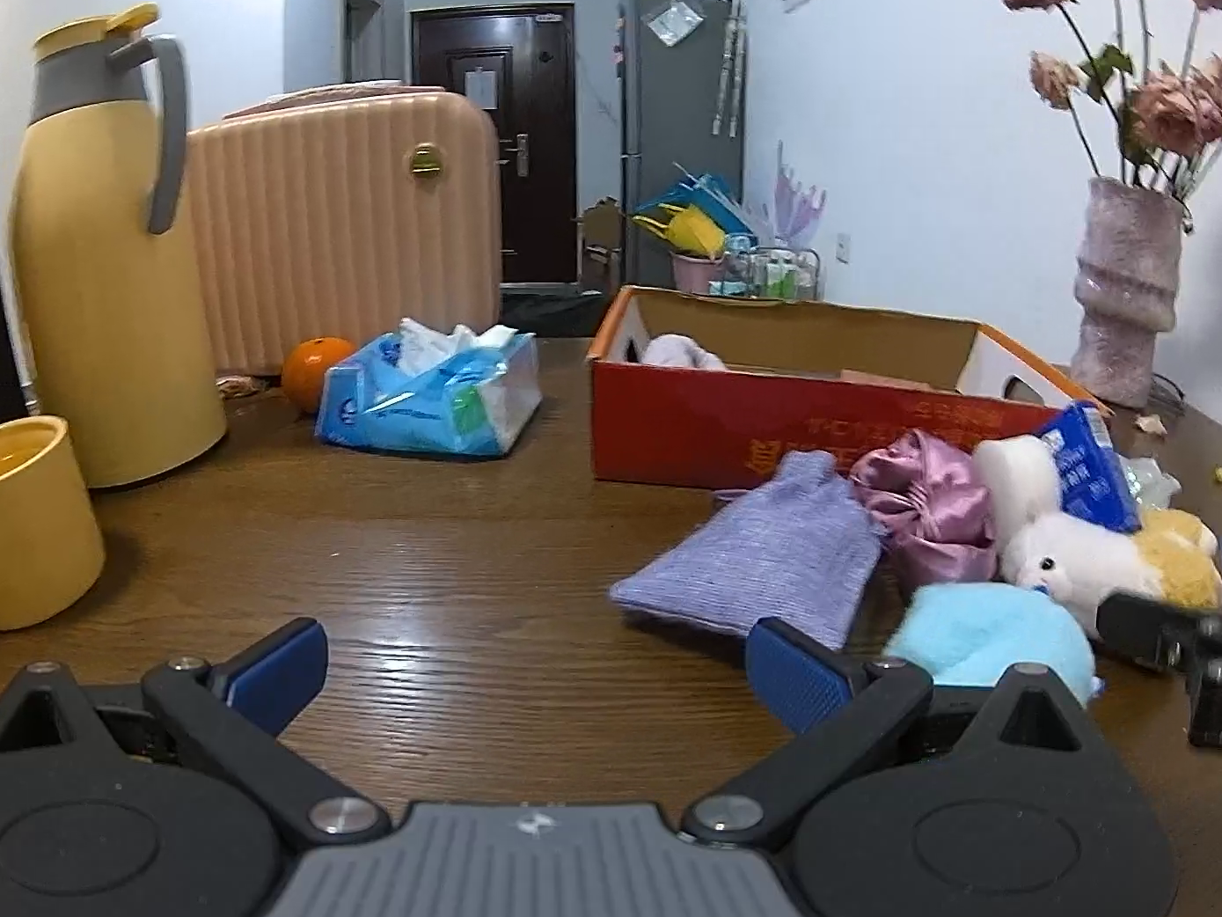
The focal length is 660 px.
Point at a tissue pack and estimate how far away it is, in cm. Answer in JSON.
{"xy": [436, 394], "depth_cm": 40.3}
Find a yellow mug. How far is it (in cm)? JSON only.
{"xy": [5, 525], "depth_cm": 22.5}
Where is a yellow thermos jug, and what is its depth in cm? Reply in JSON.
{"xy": [101, 297], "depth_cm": 32.6}
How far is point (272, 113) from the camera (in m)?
0.448
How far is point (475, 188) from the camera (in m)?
0.479
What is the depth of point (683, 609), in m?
0.234
